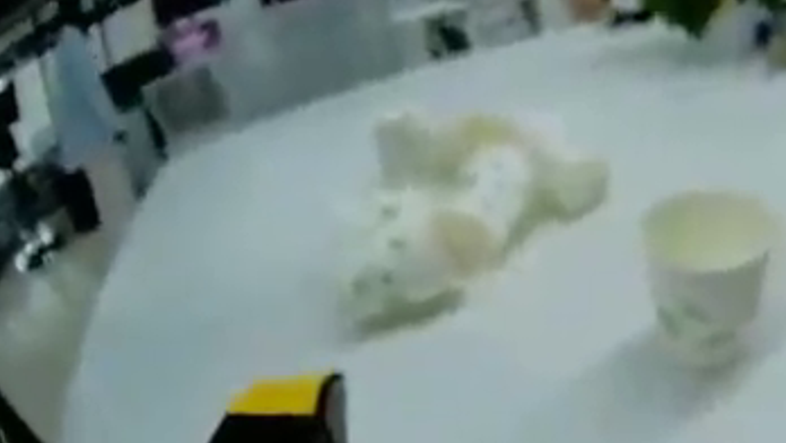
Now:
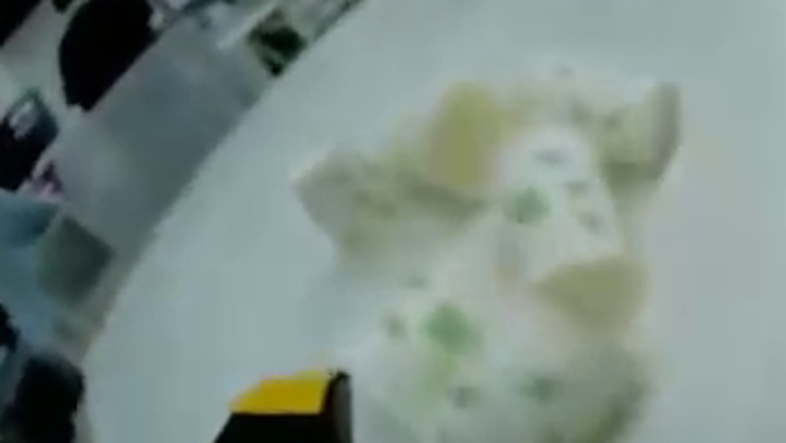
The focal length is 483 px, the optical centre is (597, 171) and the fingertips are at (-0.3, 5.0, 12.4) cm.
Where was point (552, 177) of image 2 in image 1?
[490, 173]
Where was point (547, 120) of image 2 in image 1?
[513, 145]
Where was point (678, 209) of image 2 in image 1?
[567, 245]
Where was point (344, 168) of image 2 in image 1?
[405, 125]
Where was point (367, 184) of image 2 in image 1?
[416, 143]
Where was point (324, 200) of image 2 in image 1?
[387, 139]
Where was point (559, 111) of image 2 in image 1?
[526, 144]
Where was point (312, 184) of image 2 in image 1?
[386, 127]
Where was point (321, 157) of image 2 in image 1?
[400, 114]
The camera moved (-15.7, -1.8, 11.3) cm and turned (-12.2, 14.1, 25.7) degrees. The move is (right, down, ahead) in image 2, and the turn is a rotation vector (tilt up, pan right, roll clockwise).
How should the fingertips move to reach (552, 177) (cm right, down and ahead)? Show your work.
Match in image 1: (490, 173)
Lens distortion: small
With the camera's turn undone = (490, 173) rotated by (12.2, -14.1, -25.7) degrees = (346, 147)
Shift in x = 346 − 552 = -206 px
Pixels from centre = 346 − 597 = -251 px
Depth = (focal length × move right − pixels from centre × move ahead) ÷ shift = (483 × (-15.7) − (-251) × 11.3) ÷ (-206) = (-7583.1 − (-2836.3)) ÷ (-206) = -4746.8 ÷ (-206) = 23.0 cm
Right of the camera = (x − centre x) × depth ÷ focal length = (552 − 597) × 23.0 ÷ 483 = -2.1 cm
Down from the camera = (y − centre y) × depth ÷ focal length = (177 − 171) × 23.0 ÷ 483 = 0.3 cm
Offset = (right, down, depth) − fingertips = (-2.1, 0.3, 23.0) − (-0.3, 5.0, 12.4) = (-1.8, -4.7, 10.6) cm
If I closed now, would that point be between the fingertips? no
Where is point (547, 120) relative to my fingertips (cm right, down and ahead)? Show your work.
Match in image 1: (513, 145)
Lens distortion: small
With the camera's turn undone = (513, 145) rotated by (12.2, -14.1, -25.7) degrees = (354, 108)
Shift in x = 354 − 547 = -193 px
Pixels from centre = 354 − 597 = -243 px
Depth = (focal length × move right − pixels from centre × move ahead) ÷ shift = (483 × (-15.7) − (-243) × 11.3) ÷ (-193) = (-7583.1 − (-2745.9)) ÷ (-193) = -4837.2 ÷ (-193) = 25.1 cm
Right of the camera = (x − centre x) × depth ÷ focal length = (547 − 597) × 25.1 ÷ 483 = -2.6 cm
Down from the camera = (y − centre y) × depth ÷ focal length = (120 − 171) × 25.1 ÷ 483 = -2.7 cm
Offset = (right, down, depth) − fingertips = (-2.6, -2.7, 25.1) − (-0.3, 5.0, 12.4) = (-2.3, -7.7, 12.7) cm
If I closed now, would that point be between the fingertips? no
